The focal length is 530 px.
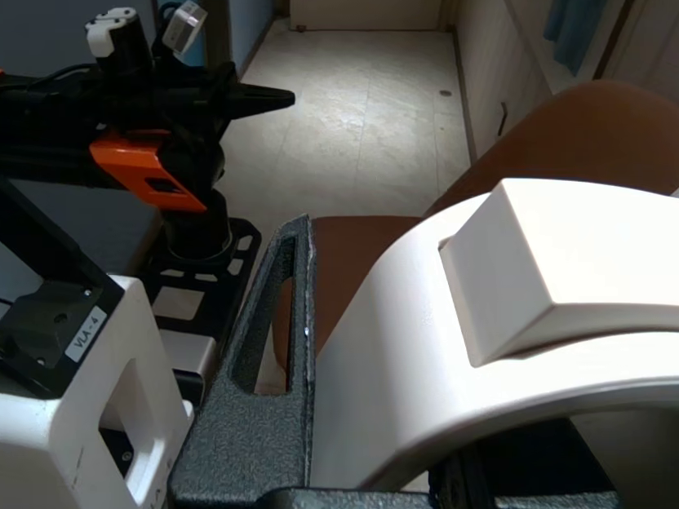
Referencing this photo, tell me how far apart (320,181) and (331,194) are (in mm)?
104

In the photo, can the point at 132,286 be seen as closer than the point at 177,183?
Yes

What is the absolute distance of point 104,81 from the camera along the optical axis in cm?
58.4

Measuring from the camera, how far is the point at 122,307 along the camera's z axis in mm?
375

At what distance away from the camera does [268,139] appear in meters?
2.412

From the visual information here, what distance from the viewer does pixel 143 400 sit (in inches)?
17.67

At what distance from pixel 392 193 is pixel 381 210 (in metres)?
0.126

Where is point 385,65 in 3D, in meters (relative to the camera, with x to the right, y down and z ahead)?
(0.285, -1.144, 3.190)

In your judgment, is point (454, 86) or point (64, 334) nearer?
point (64, 334)

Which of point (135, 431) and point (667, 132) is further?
point (667, 132)

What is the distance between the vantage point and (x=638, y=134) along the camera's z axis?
773mm

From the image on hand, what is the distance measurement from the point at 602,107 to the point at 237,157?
1688mm

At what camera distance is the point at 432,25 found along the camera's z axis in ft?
12.143

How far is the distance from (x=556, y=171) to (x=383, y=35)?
10.076 ft

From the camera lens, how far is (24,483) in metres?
0.332

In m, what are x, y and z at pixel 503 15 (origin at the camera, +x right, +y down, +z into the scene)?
(0.659, -0.956, 2.111)

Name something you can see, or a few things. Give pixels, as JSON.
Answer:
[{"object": "handle", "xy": [529, 305]}]

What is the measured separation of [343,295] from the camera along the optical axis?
3.088ft
